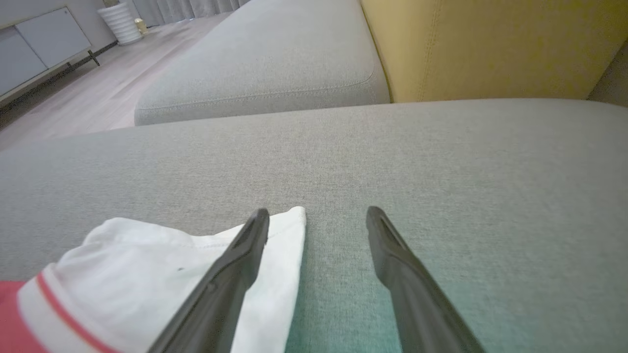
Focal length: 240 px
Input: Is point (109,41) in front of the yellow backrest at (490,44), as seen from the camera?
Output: no
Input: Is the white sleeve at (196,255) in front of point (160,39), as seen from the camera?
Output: yes
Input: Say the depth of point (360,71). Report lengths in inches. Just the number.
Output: 18.2
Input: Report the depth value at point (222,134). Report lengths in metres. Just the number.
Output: 0.296
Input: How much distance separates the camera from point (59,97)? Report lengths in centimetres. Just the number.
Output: 174.6
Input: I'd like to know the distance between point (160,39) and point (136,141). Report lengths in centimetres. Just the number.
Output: 305.9
